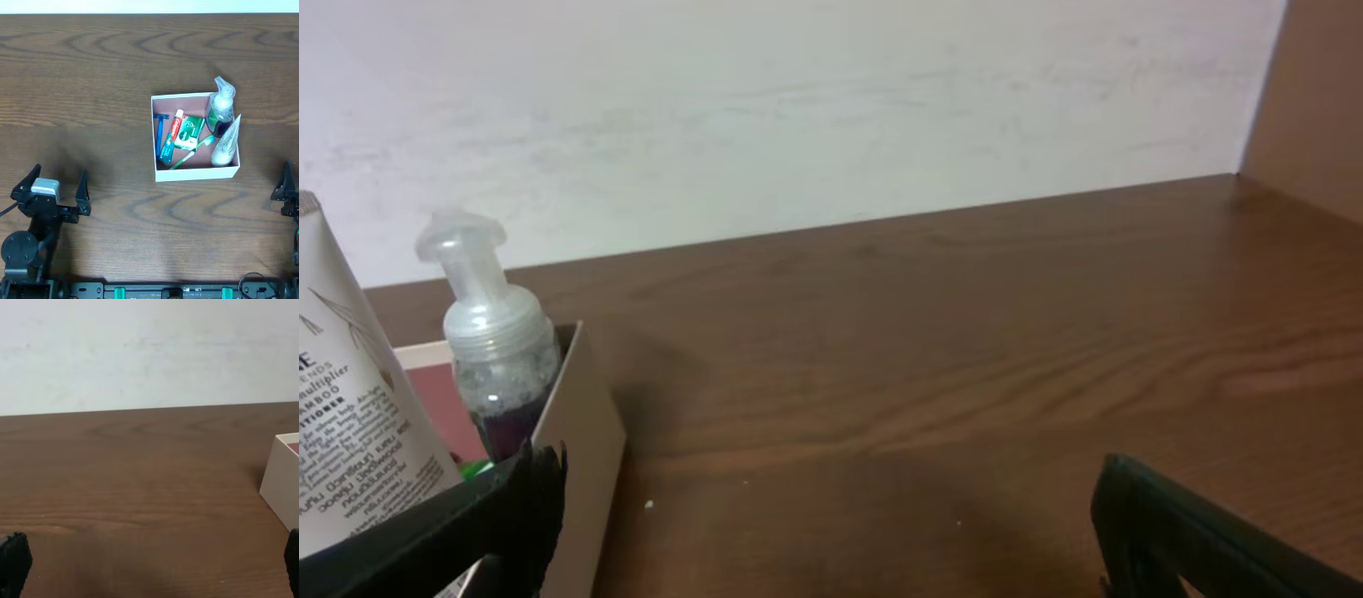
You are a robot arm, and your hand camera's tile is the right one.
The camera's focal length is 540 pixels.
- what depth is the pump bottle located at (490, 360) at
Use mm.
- The depth is 240 mm.
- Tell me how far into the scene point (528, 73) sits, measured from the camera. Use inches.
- Looks like 19.4 in.
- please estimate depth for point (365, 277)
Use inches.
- Roughly 22.9 in.
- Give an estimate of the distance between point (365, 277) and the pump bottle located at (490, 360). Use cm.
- Best guess: 49.2 cm.
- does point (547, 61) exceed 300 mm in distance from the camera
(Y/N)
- Y.
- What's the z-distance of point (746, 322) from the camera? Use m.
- Its depth is about 0.462 m.
